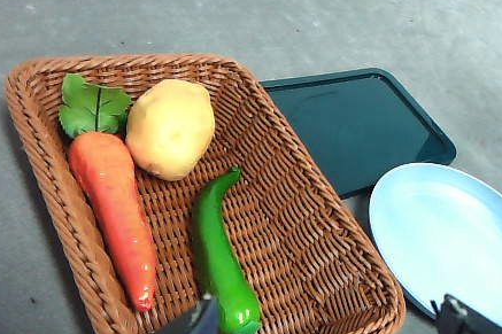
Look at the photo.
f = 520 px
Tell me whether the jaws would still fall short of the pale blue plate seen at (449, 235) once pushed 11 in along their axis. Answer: Yep
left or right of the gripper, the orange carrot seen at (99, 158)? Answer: Left
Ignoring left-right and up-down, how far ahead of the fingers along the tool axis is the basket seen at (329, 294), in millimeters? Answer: 234 mm
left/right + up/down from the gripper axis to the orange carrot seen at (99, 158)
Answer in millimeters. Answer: 159 mm left; 23 mm down
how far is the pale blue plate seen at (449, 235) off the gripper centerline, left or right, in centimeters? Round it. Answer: 12 cm right
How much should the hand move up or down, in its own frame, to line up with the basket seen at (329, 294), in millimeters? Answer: 129 mm down
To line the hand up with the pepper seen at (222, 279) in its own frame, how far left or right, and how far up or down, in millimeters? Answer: 71 mm left; 94 mm down
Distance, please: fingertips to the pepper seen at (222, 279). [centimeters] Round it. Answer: 23 cm
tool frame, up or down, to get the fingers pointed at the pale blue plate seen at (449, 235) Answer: Down
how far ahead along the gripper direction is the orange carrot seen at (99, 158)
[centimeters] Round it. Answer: 24 cm
